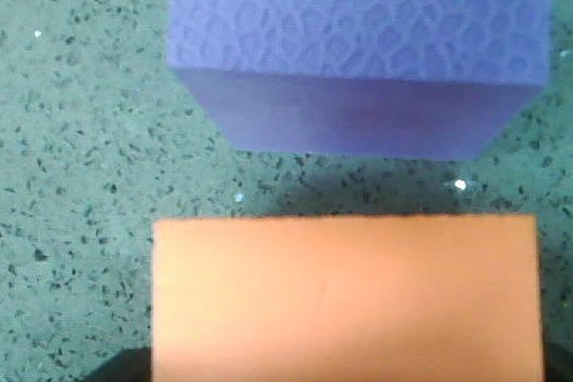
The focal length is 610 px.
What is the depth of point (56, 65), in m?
0.160
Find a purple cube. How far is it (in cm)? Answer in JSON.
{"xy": [378, 64], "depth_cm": 9.6}
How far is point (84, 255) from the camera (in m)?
0.156
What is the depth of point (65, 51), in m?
0.160
